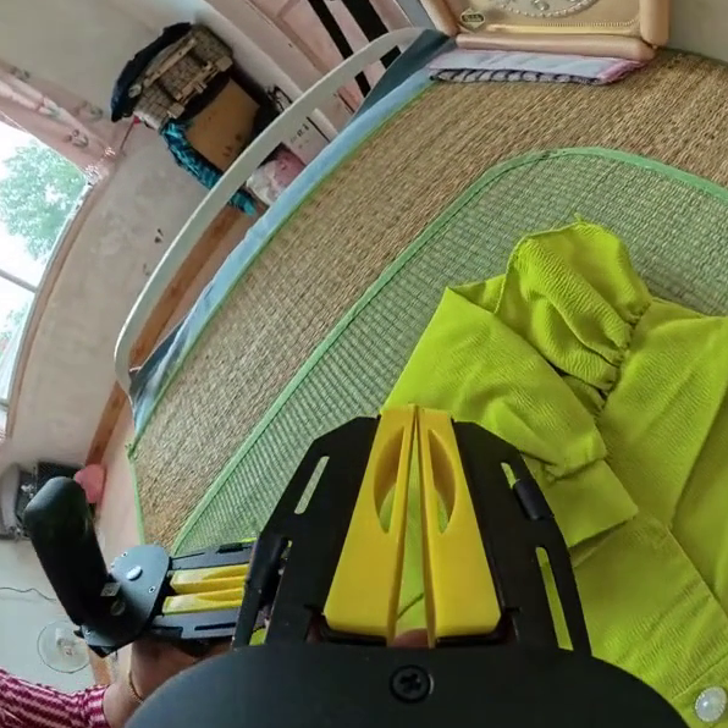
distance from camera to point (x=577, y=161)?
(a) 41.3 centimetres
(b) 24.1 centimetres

b

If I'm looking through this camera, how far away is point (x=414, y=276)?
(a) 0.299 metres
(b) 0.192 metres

a

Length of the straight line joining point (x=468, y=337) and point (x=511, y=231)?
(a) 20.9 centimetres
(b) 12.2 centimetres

b

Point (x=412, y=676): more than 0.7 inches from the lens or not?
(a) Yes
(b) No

a

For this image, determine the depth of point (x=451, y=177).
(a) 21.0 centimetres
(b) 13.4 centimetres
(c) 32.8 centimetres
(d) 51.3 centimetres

c

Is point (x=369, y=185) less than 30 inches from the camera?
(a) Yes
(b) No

a

